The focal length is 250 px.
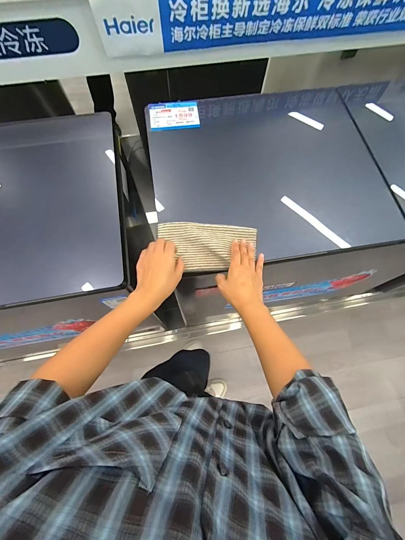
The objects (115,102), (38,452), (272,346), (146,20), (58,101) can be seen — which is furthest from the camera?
(115,102)

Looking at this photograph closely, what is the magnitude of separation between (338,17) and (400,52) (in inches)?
27.30

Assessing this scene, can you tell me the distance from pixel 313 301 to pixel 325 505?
1.400 metres

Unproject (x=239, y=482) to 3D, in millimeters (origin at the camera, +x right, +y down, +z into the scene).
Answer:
(34, 194, 226)

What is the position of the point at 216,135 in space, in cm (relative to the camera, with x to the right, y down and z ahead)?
(5.9, -55.7, 102.7)

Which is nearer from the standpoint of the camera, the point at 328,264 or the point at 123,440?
the point at 123,440

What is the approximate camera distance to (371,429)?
1346mm

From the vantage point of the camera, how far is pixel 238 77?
101.8cm

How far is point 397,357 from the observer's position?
4.827 feet

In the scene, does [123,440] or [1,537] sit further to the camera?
[123,440]

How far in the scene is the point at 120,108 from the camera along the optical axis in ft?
6.494

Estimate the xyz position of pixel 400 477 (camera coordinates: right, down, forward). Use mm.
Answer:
(1001, 1050, 1252)

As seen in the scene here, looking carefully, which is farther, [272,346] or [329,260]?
[329,260]

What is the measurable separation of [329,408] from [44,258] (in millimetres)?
1501

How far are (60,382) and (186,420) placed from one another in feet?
0.604

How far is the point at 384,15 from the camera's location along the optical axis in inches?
30.80

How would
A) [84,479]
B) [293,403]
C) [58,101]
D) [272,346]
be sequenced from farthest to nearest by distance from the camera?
[58,101] → [272,346] → [293,403] → [84,479]

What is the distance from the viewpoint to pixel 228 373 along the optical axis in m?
1.451

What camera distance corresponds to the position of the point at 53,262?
139.1 centimetres

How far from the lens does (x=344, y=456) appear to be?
252 millimetres

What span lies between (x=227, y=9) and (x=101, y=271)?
132.5 centimetres

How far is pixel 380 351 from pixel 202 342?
3.535 ft

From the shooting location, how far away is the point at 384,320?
4.951 ft
